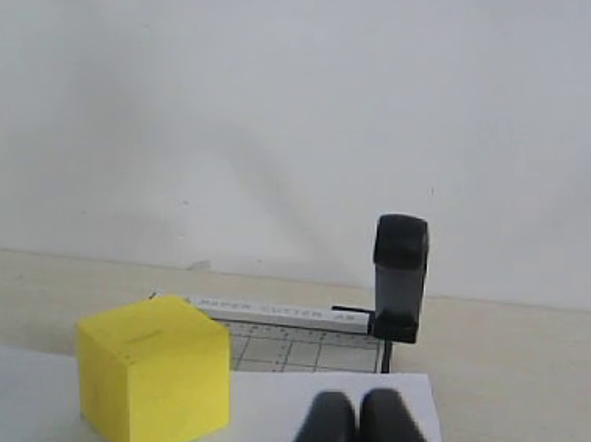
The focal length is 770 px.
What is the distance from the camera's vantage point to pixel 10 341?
60.3 centimetres

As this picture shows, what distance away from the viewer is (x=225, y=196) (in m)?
0.69

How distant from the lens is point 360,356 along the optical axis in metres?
0.52

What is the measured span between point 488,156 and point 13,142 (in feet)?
1.37

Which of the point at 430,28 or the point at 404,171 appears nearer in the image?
the point at 430,28

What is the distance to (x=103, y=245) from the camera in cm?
74.0

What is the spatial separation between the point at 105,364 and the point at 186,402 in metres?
0.05

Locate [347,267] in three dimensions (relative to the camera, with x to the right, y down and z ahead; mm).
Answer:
(48, 43, 698)

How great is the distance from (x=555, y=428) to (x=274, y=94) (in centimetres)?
34.4

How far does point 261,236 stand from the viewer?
70.3 centimetres

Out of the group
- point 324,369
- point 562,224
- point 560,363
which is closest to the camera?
point 324,369

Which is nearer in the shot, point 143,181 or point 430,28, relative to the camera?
point 430,28

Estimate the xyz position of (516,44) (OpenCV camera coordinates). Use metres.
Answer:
(0.172, -0.138, 0.592)

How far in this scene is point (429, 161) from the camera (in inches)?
25.31

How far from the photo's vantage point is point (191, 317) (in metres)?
0.44

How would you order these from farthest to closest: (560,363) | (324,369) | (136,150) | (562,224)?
(136,150)
(562,224)
(560,363)
(324,369)

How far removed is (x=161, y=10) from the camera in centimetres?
64.2

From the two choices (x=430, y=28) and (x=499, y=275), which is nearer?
(x=430, y=28)

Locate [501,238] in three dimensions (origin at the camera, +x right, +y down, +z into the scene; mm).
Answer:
(178, 15, 657)

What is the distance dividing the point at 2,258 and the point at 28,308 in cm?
11.3

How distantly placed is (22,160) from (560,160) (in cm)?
47.2

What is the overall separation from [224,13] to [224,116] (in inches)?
3.35

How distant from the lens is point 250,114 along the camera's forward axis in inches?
25.98
